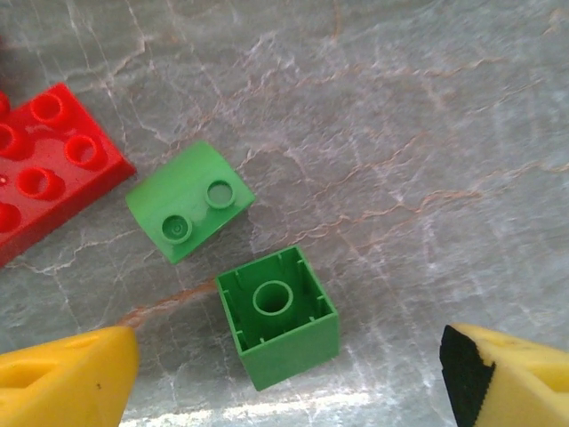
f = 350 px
A sideways reach starts at the upturned green brick @ [280, 327] and ends at the red brick @ [44, 170]. Which image direction is that, right or left?
Answer:
left
With a barrier placed midway between the upturned green brick @ [280, 327] and the red brick @ [44, 170], which side of it in the image, left or right, would the arm reach to grab the red brick @ [44, 170]?
Answer:
left
